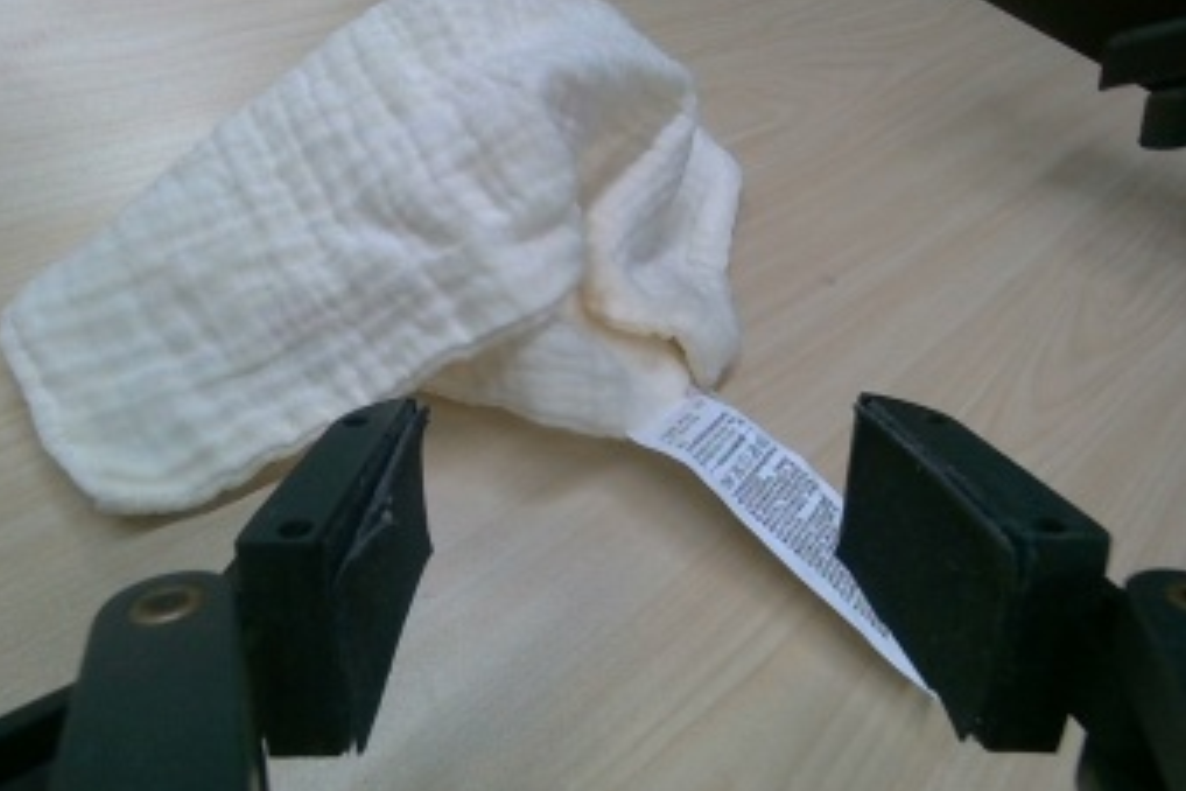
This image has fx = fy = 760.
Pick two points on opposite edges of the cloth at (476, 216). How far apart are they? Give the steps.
Actual span ≈ 23.5 cm
Endpoints: (21, 293), (735, 173)
Span in pixels = √((735 - 21)² + (293 - 173)²) = 724 px
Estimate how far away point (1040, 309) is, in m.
0.297
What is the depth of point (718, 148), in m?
0.300
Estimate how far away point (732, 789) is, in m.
0.159
